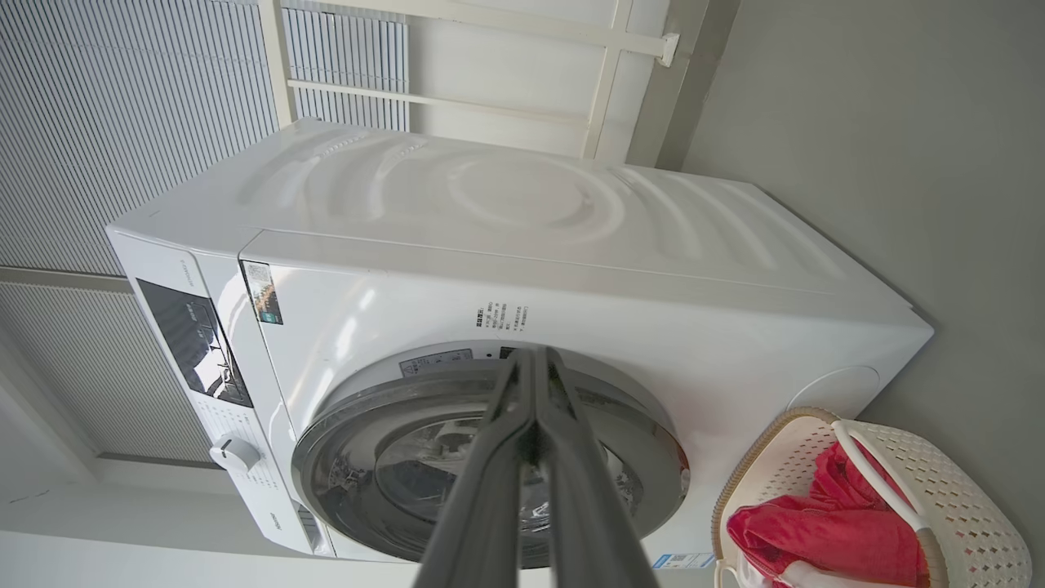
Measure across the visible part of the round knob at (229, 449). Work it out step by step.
Physical span ≈ 5.3 cm
Edge pixels: (219, 439), (249, 469)
Span in the image = √((249 − 219)² + (469 − 439)²) = 42 px
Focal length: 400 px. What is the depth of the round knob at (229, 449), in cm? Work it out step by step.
Depth = focal length × physical span ÷ span in the image = 400 × 5.3 ÷ 42 = 50.5 cm
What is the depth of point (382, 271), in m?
0.358
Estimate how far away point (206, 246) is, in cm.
34.7
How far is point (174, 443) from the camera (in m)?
1.991
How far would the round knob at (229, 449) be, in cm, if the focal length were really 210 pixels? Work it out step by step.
Depth = focal length × physical span ÷ span in the image = 210 × 5.3 ÷ 42 = 26.5 cm
